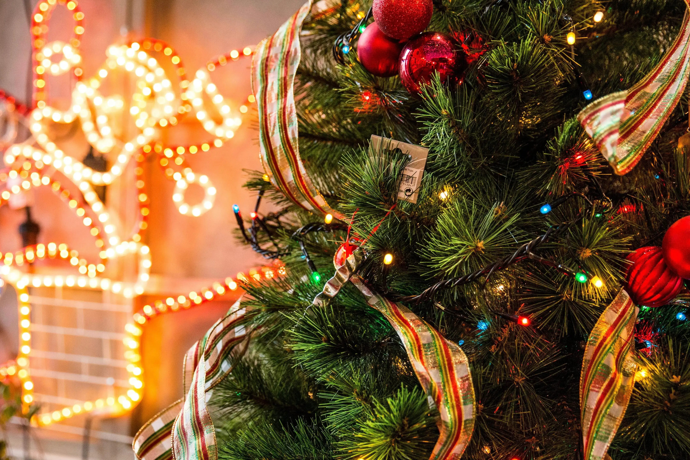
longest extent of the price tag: 2.6 in
